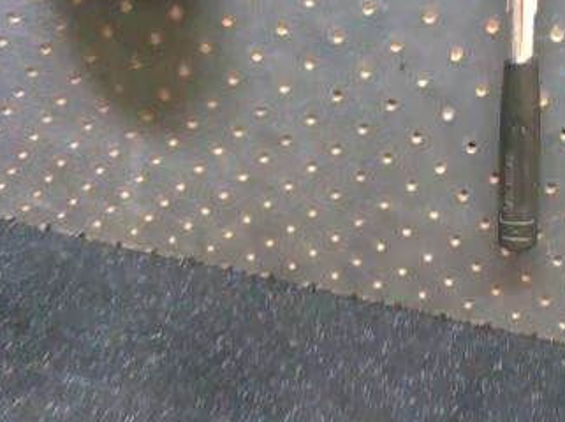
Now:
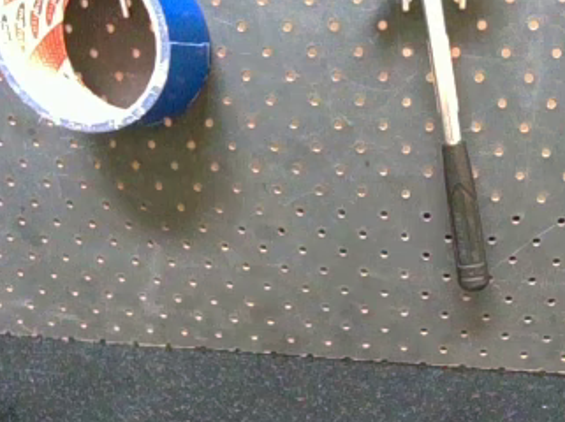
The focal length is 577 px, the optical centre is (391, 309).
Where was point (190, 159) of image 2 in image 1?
[175, 32]
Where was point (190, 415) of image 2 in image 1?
[167, 348]
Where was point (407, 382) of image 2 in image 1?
[420, 337]
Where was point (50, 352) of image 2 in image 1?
[22, 242]
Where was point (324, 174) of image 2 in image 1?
[345, 75]
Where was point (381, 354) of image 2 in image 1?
[394, 296]
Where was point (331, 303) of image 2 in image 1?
[342, 232]
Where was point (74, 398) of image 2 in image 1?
[41, 308]
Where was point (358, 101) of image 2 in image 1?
out of view
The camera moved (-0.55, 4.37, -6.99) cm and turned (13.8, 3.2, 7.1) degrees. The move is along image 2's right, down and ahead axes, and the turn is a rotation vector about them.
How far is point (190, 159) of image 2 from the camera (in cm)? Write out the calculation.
Same point in image 1: (175, 32)
Lens distortion: small
With the camera's turn undone = (175, 32) rotated by (-13.8, -3.2, -7.1) degrees = (132, 212)
Shift in x = 132 - 190 = -58 px
Pixels from centre = 132 - 391 = -259 px
Depth = (focal length * move right - pixels from centre * move ahead) / shift = (577 * (-0.55) - (-259) * (-6.99)) / (-58) = (-317.35 - 1810.41) / (-58) = -2127.76 / (-58) = 36.7 cm
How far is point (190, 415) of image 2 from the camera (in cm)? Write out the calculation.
Same point in image 1: (167, 348)
Lens distortion: small
With the camera's turn undone = (167, 348) rotated by (-13.8, -3.2, -7.1) degrees = (132, 528)
Shift in y = 528 - 415 = 113 px
Pixels from centre = 528 - 309 = 219 px
Depth = (focal length * move down - pixels from centre * move ahead) / shift = (577 * 4.37 - 219 * (-6.99)) / 113 = (2521.49 - (-1530.81)) / 113 = 4052.3 / 113 = 35.9 cm
